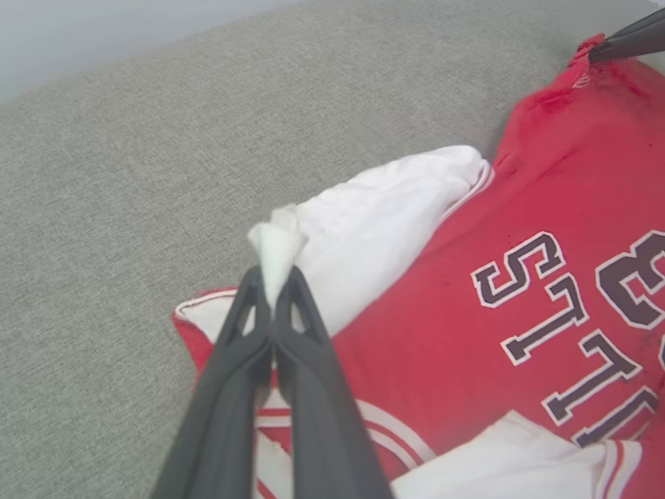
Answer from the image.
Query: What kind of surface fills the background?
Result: A plain grey, fabric-like surface
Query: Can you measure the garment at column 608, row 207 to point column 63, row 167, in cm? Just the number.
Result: 35.5
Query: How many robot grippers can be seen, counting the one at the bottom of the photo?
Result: Two grippers can be seen.
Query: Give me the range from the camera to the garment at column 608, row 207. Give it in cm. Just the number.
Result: 29.3
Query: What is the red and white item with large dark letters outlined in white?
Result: It is a shirt, styled like a sports jersey.
